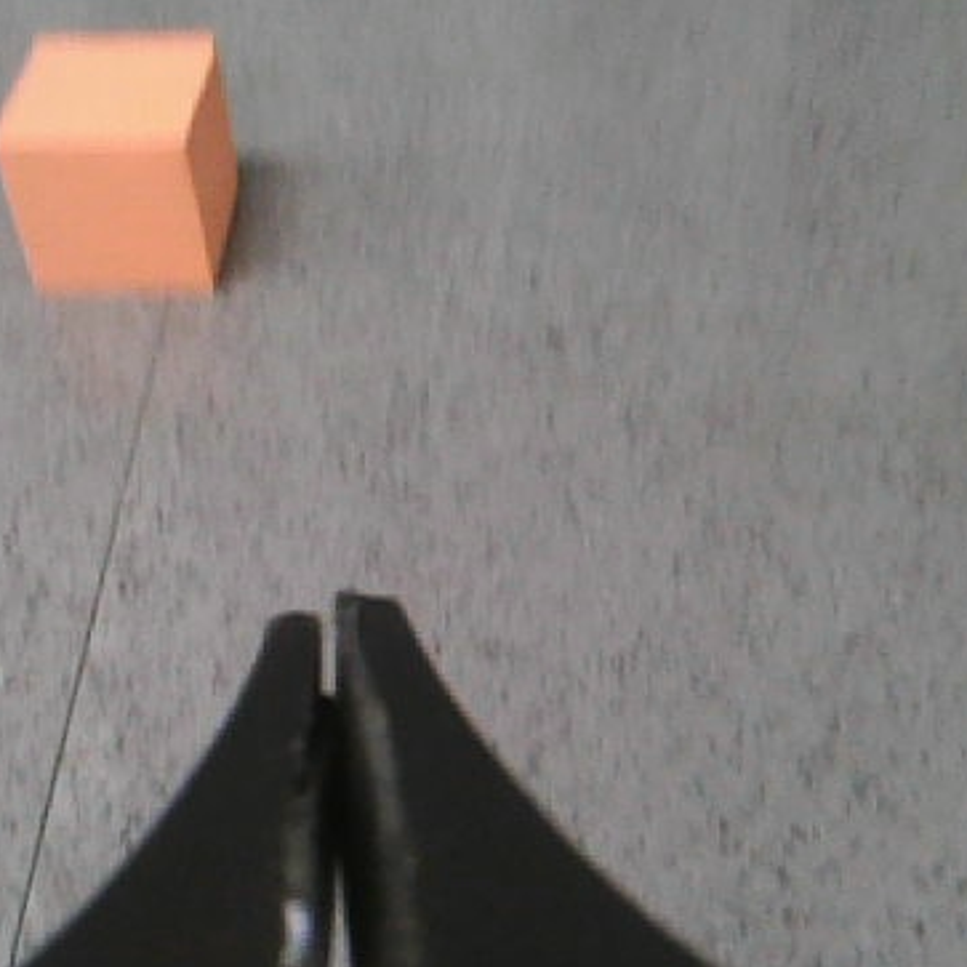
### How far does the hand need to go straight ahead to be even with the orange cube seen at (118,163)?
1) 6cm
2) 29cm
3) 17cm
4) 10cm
2

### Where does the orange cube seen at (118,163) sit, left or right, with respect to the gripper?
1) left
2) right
1

